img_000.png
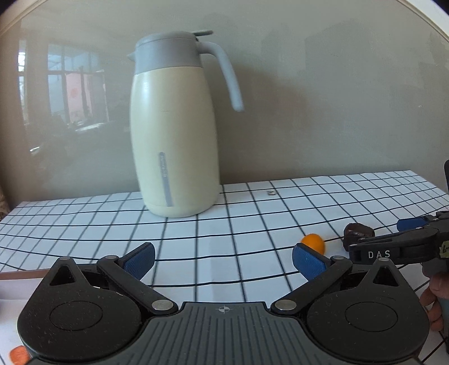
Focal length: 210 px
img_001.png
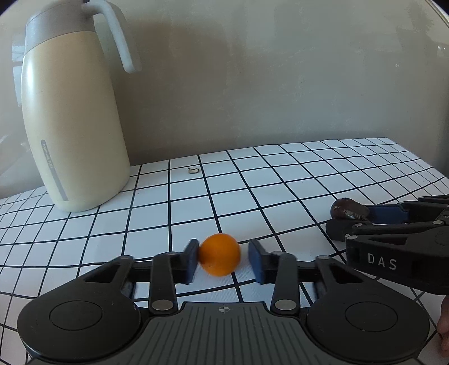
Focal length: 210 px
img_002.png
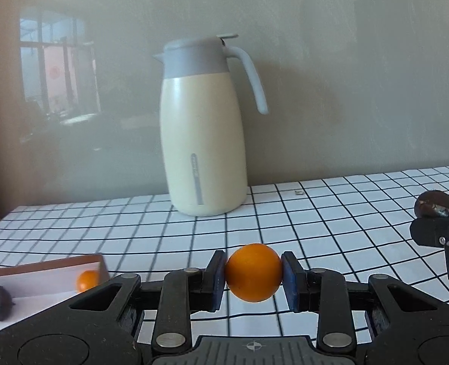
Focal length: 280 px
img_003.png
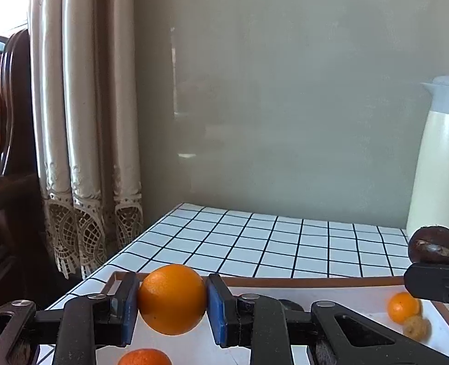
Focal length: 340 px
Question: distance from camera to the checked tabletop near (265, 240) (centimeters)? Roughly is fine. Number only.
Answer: 53

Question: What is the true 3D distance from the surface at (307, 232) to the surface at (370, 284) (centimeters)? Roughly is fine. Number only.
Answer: 23

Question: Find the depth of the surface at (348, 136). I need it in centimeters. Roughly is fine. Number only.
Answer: 60

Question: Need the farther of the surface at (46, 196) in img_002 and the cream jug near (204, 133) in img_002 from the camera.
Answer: surface at (46, 196) in img_002

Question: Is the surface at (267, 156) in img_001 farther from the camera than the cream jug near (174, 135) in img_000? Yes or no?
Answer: Yes

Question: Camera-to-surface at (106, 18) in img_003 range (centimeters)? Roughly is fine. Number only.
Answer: 57

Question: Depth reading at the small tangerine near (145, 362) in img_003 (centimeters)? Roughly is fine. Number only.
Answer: 22

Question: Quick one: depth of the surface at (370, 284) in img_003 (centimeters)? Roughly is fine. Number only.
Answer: 33

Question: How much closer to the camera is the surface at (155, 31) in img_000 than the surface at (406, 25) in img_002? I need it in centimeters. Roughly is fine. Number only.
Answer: 15

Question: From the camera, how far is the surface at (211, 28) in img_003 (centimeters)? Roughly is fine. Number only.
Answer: 62

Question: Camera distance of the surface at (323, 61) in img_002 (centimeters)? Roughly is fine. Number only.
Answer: 49

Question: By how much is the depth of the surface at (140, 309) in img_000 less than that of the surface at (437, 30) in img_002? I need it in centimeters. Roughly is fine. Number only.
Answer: 38

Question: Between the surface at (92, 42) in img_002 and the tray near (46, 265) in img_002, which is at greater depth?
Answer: surface at (92, 42) in img_002

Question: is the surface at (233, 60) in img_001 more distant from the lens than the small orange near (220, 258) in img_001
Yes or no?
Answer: Yes

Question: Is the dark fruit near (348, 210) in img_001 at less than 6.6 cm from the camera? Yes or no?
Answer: No

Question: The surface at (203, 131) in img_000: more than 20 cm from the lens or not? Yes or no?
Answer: Yes

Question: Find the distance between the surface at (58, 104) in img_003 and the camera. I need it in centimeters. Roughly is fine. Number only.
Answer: 56

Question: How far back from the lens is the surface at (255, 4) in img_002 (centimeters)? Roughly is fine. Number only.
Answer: 45

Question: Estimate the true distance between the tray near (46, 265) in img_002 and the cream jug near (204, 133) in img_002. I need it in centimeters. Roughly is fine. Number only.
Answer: 28

